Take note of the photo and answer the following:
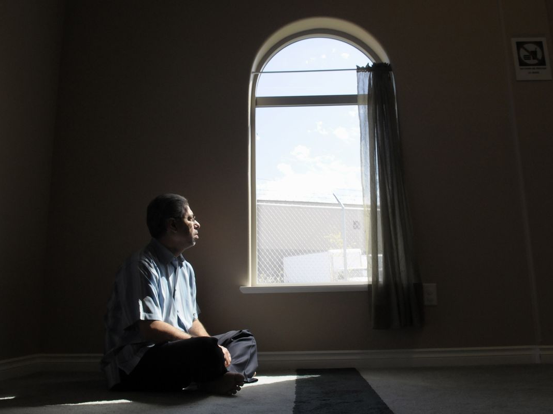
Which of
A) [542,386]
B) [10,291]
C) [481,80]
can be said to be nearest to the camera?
[542,386]

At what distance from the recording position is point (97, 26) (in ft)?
10.8

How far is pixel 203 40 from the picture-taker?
325 cm

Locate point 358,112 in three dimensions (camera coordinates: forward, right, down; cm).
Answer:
(316, 55, -63)

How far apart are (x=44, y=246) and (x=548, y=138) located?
3.30 m

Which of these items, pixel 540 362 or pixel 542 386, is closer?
pixel 542 386

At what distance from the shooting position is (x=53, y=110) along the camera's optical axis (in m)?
3.17

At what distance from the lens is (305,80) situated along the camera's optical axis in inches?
134

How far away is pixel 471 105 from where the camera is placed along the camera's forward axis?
3.12 m

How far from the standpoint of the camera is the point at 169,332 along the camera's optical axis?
2.06m

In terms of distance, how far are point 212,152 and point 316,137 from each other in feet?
2.46

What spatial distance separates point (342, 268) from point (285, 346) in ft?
2.08

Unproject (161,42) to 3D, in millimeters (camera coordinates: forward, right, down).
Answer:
(3260, -792, -1138)

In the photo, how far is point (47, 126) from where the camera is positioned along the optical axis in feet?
10.1

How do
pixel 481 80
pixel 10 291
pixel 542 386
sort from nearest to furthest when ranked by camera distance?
pixel 542 386 < pixel 10 291 < pixel 481 80

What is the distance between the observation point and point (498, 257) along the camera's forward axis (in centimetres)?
294

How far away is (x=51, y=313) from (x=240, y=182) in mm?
1438

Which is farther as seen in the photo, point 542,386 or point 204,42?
point 204,42

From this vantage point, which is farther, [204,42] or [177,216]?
[204,42]

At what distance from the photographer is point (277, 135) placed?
3.35 m

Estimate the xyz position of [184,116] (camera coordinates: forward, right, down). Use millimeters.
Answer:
(3161, -619, -610)

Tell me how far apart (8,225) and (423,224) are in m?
2.48

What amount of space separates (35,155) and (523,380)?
3.01 meters
